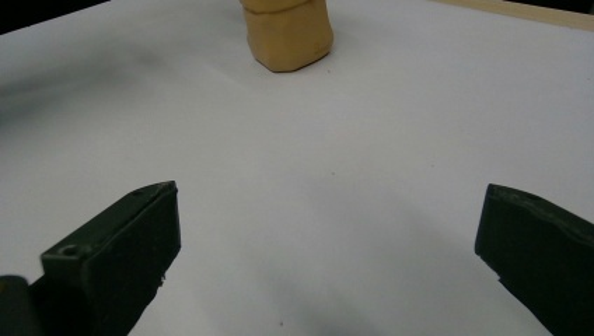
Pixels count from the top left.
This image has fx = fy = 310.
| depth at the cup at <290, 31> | 26.7 centimetres |
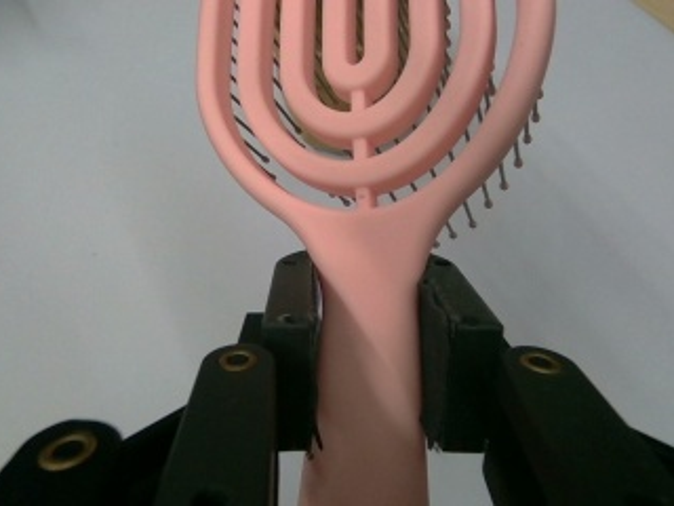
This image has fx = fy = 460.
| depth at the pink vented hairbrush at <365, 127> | 9.0 centimetres |
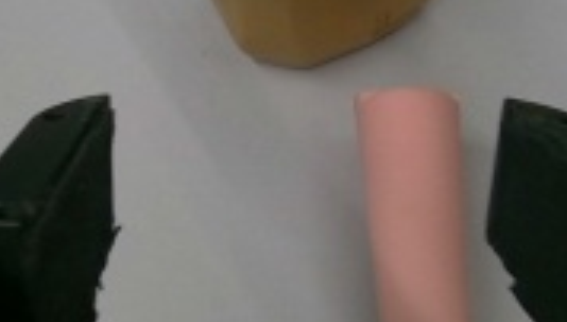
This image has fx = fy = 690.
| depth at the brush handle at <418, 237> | 18.4 centimetres |
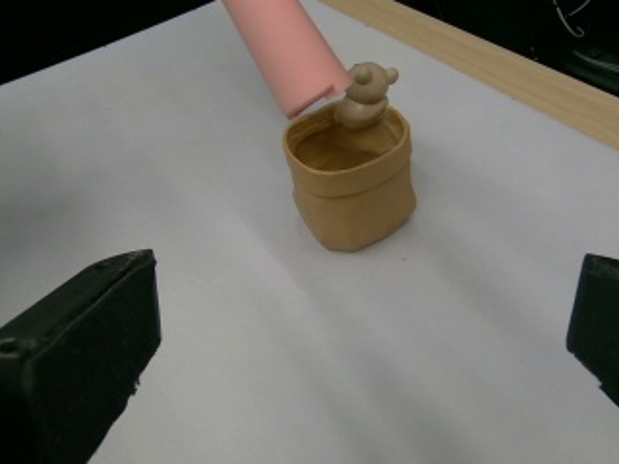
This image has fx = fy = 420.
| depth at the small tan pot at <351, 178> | 23.9 centimetres |
